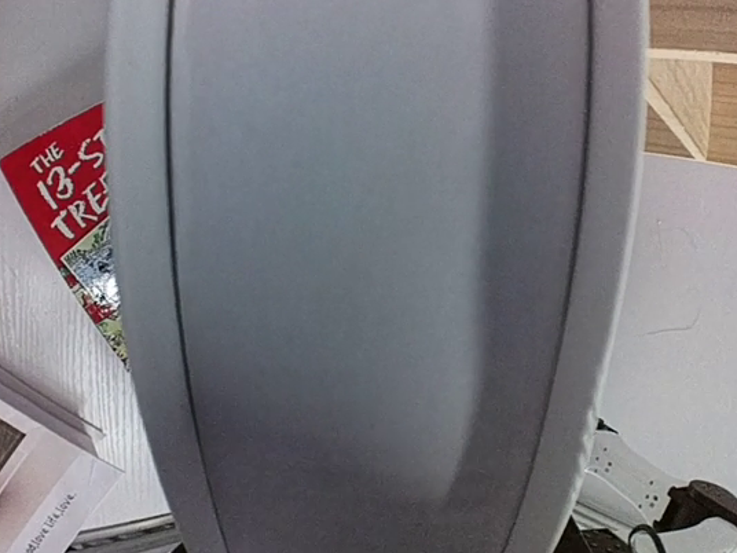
jaw tip to the red book located at column 55, row 174 distance (centimetres): 21.9
